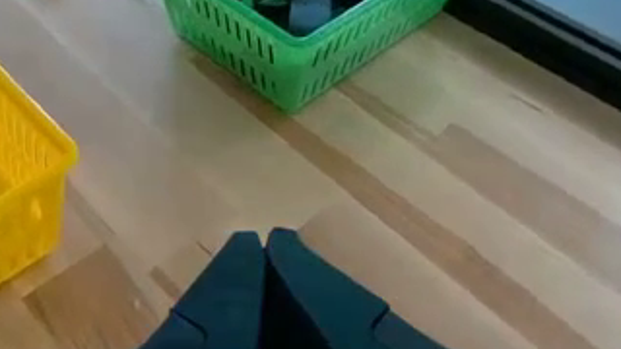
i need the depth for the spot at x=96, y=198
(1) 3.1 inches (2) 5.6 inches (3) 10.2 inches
(3)
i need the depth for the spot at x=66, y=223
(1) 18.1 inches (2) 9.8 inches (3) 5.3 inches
(2)
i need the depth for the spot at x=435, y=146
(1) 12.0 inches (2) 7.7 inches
(1)
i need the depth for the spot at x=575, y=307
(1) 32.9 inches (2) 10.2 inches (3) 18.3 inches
(2)
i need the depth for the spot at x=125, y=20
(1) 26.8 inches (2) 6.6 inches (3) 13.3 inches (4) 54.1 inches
(3)
